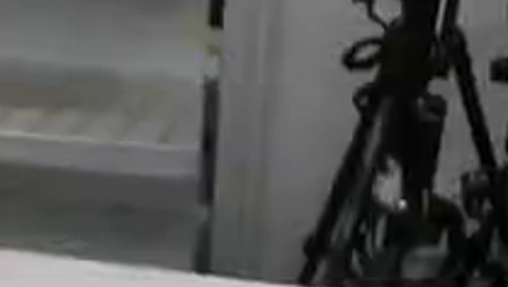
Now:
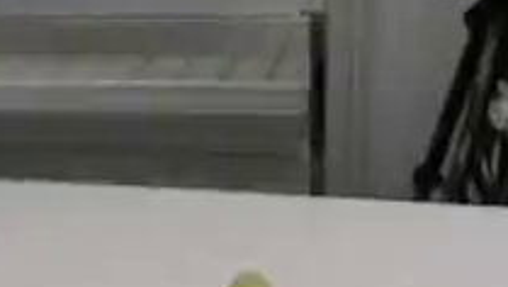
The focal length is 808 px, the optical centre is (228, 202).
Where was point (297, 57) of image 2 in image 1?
[191, 121]
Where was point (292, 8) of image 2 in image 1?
[189, 72]
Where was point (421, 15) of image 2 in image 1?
[317, 89]
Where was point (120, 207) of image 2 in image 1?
out of view
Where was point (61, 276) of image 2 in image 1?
out of view
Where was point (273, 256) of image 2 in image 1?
out of view
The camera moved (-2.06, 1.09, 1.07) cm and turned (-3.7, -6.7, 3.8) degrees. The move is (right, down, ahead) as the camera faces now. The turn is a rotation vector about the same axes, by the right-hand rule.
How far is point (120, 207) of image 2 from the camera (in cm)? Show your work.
Same point in image 1: out of view, so can't triangulate
Estimated depth ≈ 49.5 cm
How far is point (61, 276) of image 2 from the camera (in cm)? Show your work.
Same point in image 1: out of view, so can't triangulate
Estimated depth ≈ 42.5 cm
